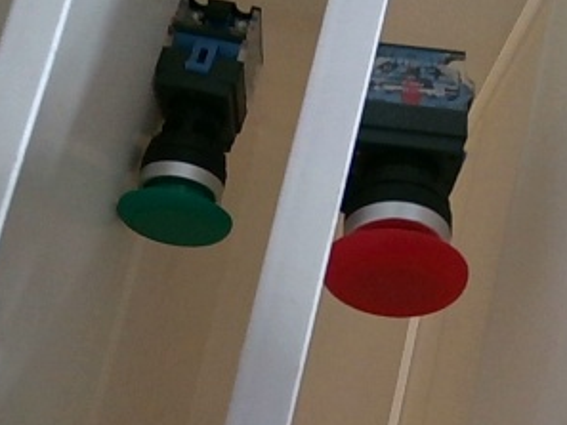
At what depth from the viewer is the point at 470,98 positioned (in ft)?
0.70

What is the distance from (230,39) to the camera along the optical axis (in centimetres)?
25.8

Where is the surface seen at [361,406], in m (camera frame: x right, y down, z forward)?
(0.047, 0.117, 0.439)

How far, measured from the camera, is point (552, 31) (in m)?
0.24

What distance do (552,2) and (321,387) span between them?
0.27 metres

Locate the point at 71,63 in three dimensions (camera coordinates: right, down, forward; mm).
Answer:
(-49, -34, 171)

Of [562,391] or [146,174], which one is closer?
[562,391]

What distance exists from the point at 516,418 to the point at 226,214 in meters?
0.11

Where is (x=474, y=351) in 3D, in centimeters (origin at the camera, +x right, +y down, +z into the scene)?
(6.3, 4.6, 24.4)

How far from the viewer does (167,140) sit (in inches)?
9.73

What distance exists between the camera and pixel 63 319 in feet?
0.67

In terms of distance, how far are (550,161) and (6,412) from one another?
0.16 m

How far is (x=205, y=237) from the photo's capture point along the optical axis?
0.25 m

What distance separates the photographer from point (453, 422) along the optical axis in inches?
9.78

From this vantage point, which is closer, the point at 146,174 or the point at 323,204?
the point at 323,204

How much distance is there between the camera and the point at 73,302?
0.690 ft

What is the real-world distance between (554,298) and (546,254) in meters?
0.02

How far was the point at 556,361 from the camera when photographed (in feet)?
0.53

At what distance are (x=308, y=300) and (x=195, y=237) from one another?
12.1 cm

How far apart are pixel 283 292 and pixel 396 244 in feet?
0.19
